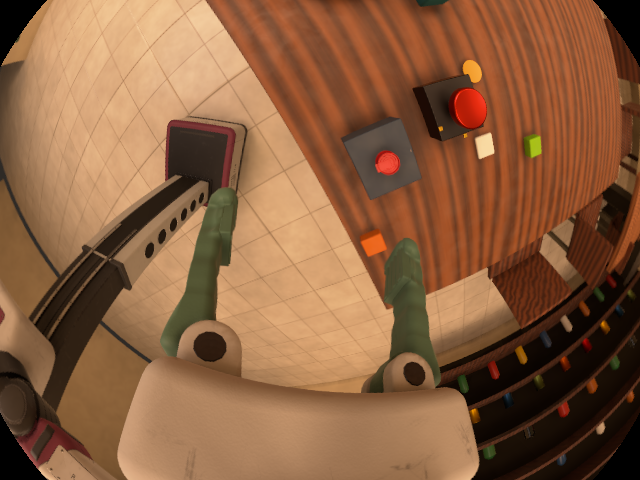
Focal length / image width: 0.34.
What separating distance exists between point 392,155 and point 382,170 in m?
0.028

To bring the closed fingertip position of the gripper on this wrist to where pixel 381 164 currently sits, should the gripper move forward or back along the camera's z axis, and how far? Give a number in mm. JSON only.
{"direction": "forward", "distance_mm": 173}

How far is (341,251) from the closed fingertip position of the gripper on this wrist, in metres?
1.334

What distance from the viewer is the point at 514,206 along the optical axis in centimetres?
42.0

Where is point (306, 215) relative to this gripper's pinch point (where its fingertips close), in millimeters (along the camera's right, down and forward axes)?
(-80, -142, 1177)

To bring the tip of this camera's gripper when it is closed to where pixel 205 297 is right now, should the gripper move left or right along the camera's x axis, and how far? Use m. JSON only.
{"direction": "left", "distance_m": 0.036}

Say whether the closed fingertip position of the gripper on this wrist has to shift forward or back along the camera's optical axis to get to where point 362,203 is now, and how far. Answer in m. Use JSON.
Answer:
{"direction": "forward", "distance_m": 0.304}

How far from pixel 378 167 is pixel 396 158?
3.2cm

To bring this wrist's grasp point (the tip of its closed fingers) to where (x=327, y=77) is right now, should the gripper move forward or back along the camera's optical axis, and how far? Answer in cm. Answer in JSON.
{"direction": "forward", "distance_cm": 16.8}

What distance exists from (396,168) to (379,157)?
0.111ft

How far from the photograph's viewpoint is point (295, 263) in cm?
152.6

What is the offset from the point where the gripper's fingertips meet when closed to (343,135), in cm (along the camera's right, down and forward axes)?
(4.4, -18.3, 22.8)

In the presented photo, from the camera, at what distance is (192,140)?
82.0 centimetres

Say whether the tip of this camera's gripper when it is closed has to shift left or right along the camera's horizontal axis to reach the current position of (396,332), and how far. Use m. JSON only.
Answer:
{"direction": "right", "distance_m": 0.036}

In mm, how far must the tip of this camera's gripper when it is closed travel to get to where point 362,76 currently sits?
330

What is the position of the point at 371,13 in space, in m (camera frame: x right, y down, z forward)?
(0.089, -0.391, 0.225)

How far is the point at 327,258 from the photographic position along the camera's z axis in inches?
58.87

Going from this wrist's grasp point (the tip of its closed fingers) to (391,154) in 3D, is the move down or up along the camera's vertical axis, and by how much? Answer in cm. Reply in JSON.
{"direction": "up", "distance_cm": 12.3}

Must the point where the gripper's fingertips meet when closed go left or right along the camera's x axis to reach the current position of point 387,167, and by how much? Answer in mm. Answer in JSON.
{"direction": "right", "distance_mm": 104}

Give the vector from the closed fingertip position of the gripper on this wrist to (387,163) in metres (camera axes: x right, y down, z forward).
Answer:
(0.104, -0.111, 0.172)
